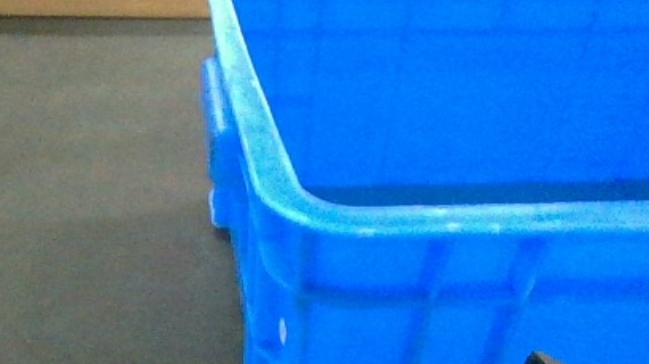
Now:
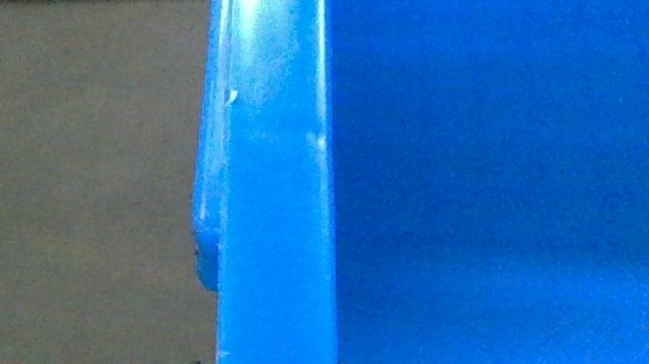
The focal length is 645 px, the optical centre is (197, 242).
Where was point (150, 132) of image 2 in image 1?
[152, 107]
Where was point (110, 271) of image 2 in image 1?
[130, 183]
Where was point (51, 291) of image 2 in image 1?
[73, 195]
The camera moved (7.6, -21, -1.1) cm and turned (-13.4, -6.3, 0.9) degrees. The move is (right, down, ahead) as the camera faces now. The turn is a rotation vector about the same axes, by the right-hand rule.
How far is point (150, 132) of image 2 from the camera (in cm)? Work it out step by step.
Match in image 1: (152, 107)
Lens distortion: small
Corrected for the turn = (152, 107) rotated by (13.4, 6.3, -0.9) degrees = (219, -61)
Parallax in y = -61 - 132 = -193 px
Pixels from centre = -61 - 242 = -303 px
Depth = (focal length * move down - pixels from centre * move ahead) / parallax = (645 * (-21) - (-303) * (-1.1)) / (-193) = (-13545 - 333.3) / (-193) = -13878.3 / (-193) = 71.9 cm
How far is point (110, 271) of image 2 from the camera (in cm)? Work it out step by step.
Match in image 1: (130, 183)
Lens distortion: small
Corrected for the turn = (130, 183) rotated by (13.4, 6.3, -0.9) degrees = (198, 26)
Parallax in y = 26 - 271 = -245 px
Pixels from centre = 26 - 242 = -216 px
Depth = (focal length * move down - pixels from centre * move ahead) / parallax = (645 * (-21) - (-216) * (-1.1)) / (-245) = (-13545 - 237.6) / (-245) = -13782.6 / (-245) = 56.3 cm
